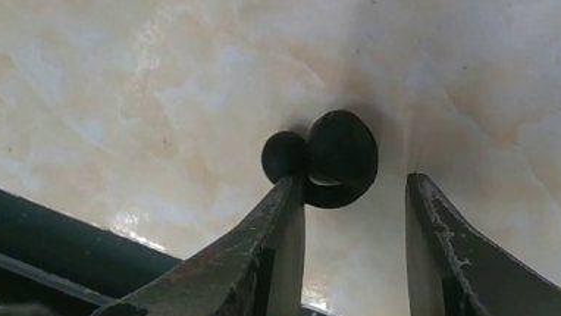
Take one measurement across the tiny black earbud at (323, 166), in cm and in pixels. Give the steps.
Physical size ≈ 2.0 cm
Edge pixels: (310, 132), (340, 207)
Size in the image = √((340 − 310)² + (207 − 132)²) = 81 px
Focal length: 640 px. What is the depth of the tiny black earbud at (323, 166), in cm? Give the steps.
Depth = focal length × physical size / size in the image = 640 × 2.0 / 81 = 15.8 cm
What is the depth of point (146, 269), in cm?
18.1
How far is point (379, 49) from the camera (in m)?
0.145
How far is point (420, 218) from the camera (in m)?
0.115
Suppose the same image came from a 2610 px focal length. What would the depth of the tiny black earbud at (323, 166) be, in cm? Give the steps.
Depth = focal length × physical size / size in the image = 2610 × 2.0 / 81 = 64.4 cm
